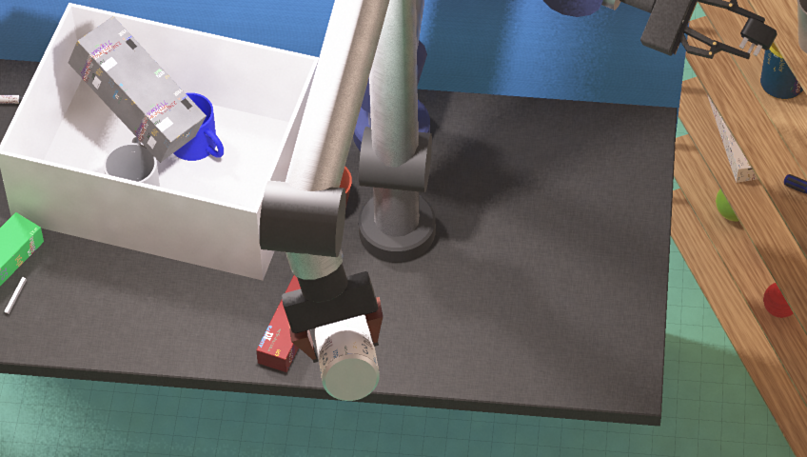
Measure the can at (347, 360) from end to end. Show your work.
Real size ~ 10.1 cm
Opposite edges: (340, 322), (354, 399)
Apparent size = sqrt((354 - 340)**2 + (399 - 322)**2) = 78 px
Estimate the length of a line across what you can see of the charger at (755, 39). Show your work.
Real size ~ 4.8 cm
Opposite edges: (748, 52), (764, 24)
Apparent size = sqrt((764 - 748)**2 + (52 - 24)**2) = 32 px
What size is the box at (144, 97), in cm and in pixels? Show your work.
Real size ~ 21.7 cm
Opposite edges: (86, 34), (186, 142)
Apparent size = sqrt((186 - 86)**2 + (142 - 34)**2) = 147 px
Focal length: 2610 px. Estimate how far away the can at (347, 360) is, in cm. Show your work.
Distance = focal length * real size / apparent size = 2610 * 10.1 / 78 = 338.0 cm
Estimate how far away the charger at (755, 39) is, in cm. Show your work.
Distance = focal length * real size / apparent size = 2610 * 4.8 / 32 = 391.5 cm
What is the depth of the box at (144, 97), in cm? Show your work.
Distance = focal length * real size / apparent size = 2610 * 21.7 / 147 = 385.3 cm
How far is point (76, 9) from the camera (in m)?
3.987
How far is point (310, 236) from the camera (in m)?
3.218
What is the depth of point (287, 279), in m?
3.887
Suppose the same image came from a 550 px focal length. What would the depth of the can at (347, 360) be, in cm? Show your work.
Distance = focal length * real size / apparent size = 550 * 10.1 / 78 = 71.2 cm
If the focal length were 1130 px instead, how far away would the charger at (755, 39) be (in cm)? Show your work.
Distance = focal length * real size / apparent size = 1130 * 4.8 / 32 = 169.5 cm
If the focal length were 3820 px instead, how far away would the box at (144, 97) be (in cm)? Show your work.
Distance = focal length * real size / apparent size = 3820 * 21.7 / 147 = 563.9 cm
